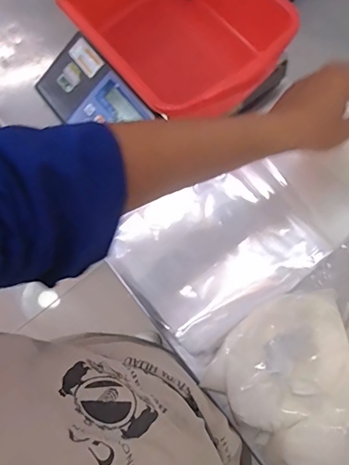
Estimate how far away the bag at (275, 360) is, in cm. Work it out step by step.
Edge pixels: (336, 304), (231, 410)
Actual span ~ 17.4 cm
Span in the image = sqrt((336 - 231)**2 + (410 - 304)**2) = 149 px
Focal length ~ 420 px
Distance = focal length * actual span / span in the image = 420 * 17.4 / 149 = 49.0 cm
